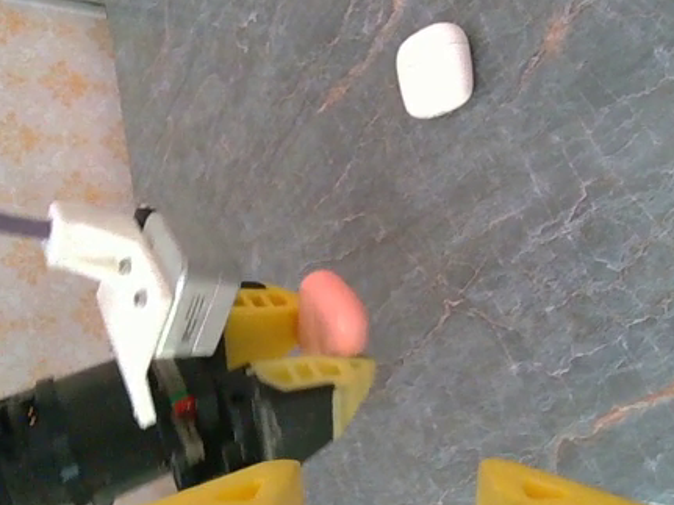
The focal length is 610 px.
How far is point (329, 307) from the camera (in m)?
0.286
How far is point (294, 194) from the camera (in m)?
0.450
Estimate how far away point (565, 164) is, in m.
0.286
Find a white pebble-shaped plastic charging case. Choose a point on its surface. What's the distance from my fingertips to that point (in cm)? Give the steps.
Where the fingertips would meet: at (390, 487), depth ≈ 9.3 cm
White pebble-shaped plastic charging case: at (433, 69), depth ≈ 31.4 cm
Forward = object depth − fingertip depth = 31.4 − 9.3 = 22.1 cm
Right of the fingertips ≈ 2.3 cm
Down from the fingertips ≈ -13.2 cm
Straight-line distance = √(forward² + right² + down²) = √(22.1² + 2.3² + (-13.2)²) = 25.8 cm
